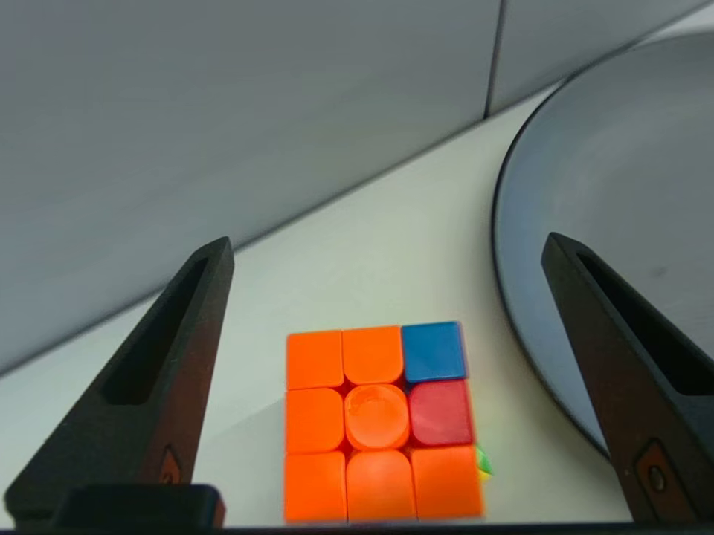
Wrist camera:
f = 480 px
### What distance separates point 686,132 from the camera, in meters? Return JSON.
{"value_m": 0.232}

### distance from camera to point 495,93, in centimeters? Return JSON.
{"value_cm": 25.1}

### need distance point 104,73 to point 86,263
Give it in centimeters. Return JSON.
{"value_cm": 9.1}

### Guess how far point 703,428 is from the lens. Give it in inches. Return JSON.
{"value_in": 2.7}

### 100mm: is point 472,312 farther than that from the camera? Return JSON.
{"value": true}

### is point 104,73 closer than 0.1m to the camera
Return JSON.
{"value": false}

